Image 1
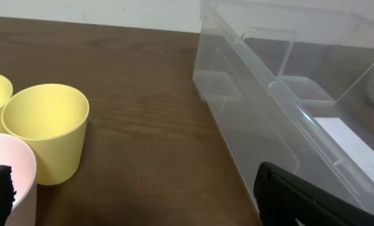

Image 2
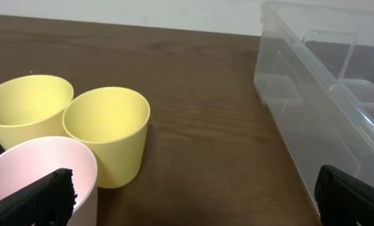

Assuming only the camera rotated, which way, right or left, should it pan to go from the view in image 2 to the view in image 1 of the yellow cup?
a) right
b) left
a
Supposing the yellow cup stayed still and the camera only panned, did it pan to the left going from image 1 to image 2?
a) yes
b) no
a
